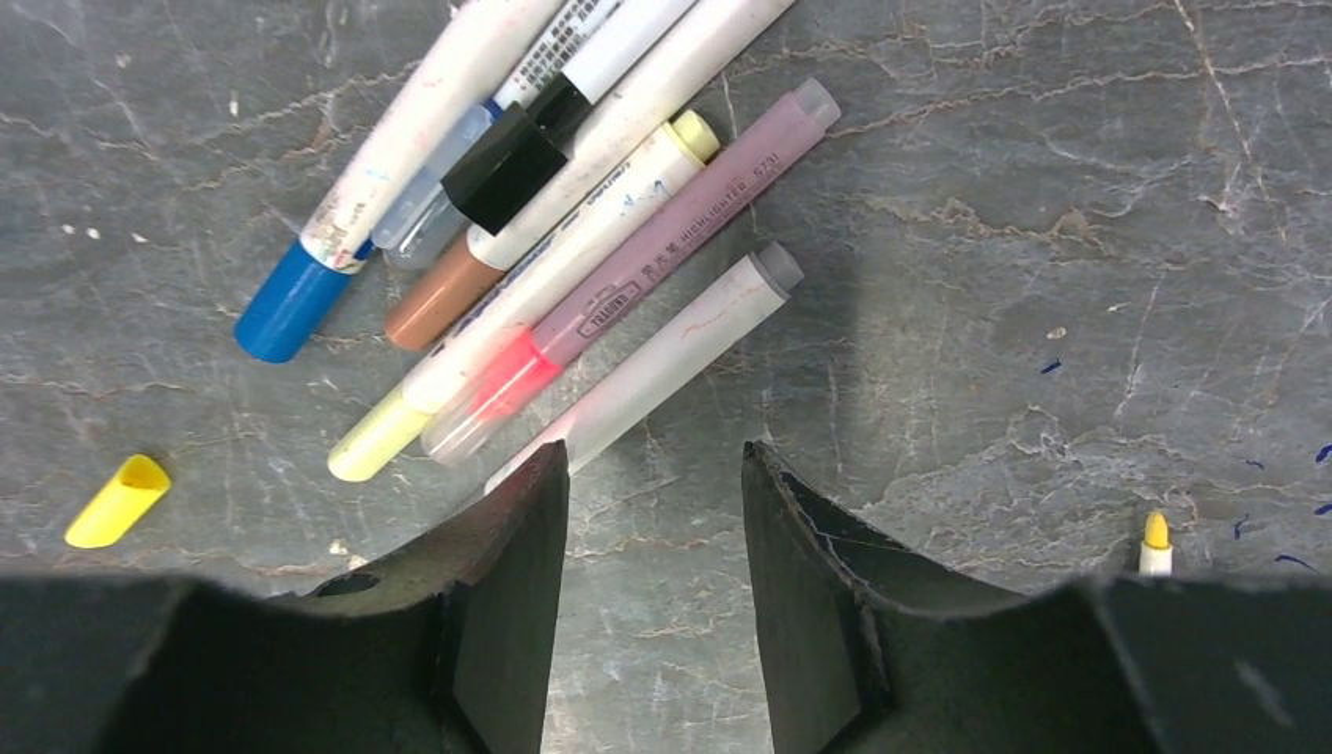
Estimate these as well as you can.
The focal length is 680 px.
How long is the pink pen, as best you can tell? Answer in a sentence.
In real life, the pink pen is about 11.9 cm long.

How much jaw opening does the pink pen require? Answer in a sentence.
To fit around the pink pen, the fingers should spread 1.1 cm.

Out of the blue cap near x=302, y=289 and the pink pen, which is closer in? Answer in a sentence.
From the camera's viewpoint, the closer of the blue cap near x=302, y=289 and the pink pen is the pink pen.

